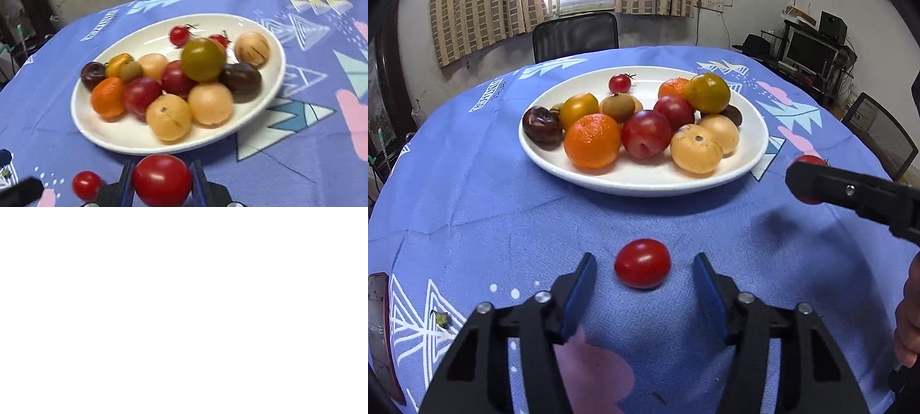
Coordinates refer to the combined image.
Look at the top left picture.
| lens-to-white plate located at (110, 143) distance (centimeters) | 18.2 |
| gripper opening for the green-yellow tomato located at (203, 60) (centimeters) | 4.0 |
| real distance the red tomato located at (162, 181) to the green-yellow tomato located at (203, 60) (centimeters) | 11.1 |
